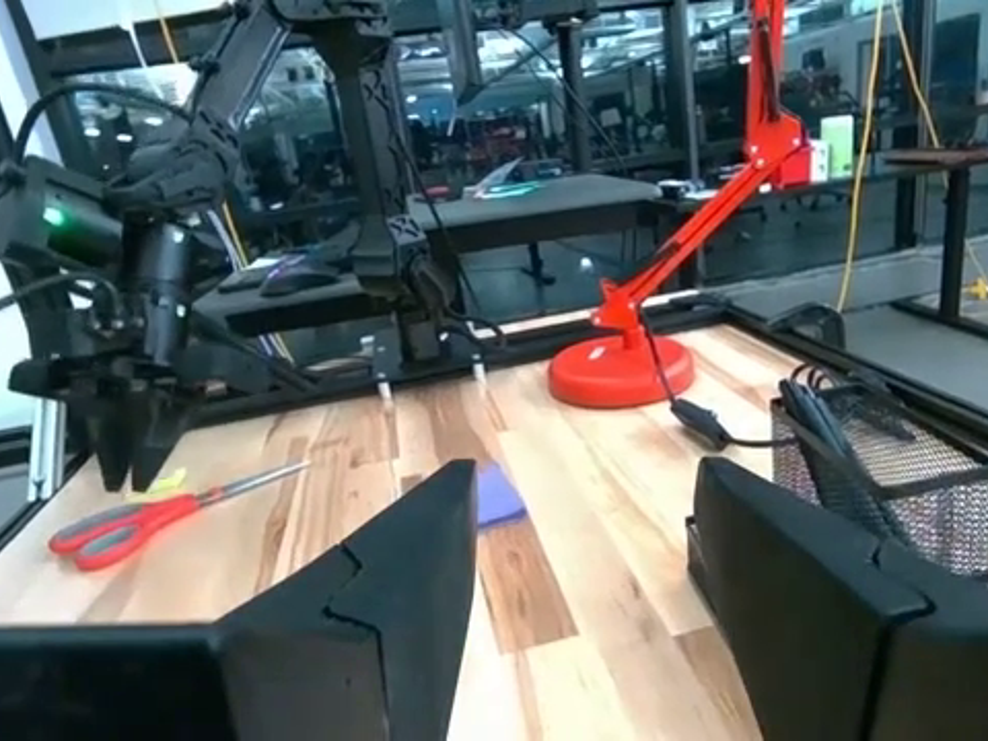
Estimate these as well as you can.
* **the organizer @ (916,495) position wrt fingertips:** Right 14.7 cm, down 8.8 cm, forward 14.3 cm
